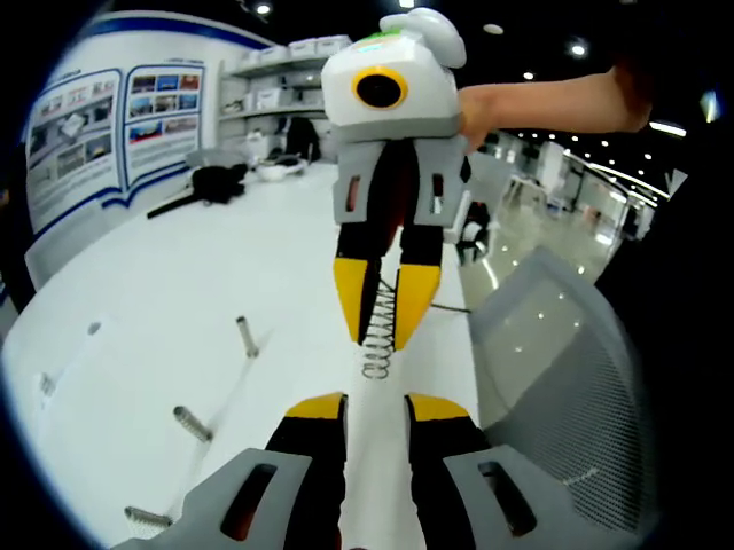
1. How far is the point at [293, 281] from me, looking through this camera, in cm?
Roughly 38.4 centimeters.
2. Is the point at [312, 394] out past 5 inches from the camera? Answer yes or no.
Yes.
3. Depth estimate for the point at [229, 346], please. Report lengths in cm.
Roughly 25.8 centimeters.
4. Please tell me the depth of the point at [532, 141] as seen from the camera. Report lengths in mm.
Maybe 4308 millimeters.
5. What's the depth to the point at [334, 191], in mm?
Close to 144 millimeters.
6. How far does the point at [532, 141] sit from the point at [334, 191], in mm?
6708 millimeters or so.
